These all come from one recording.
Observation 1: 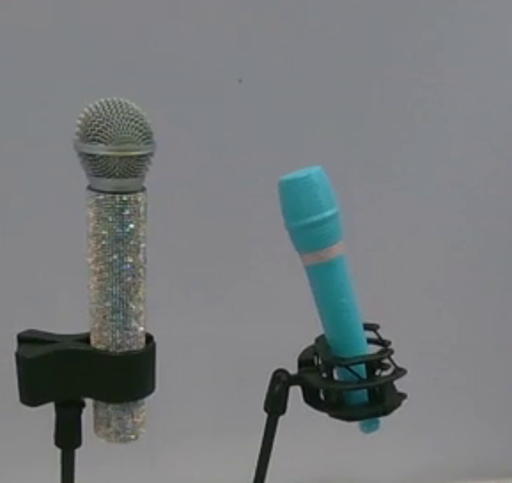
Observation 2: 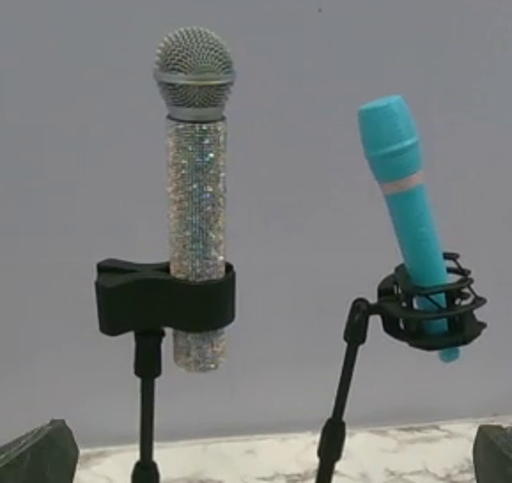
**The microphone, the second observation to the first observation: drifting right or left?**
Left.

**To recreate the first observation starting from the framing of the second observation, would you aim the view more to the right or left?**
Right.

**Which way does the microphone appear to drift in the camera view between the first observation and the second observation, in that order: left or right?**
Right.

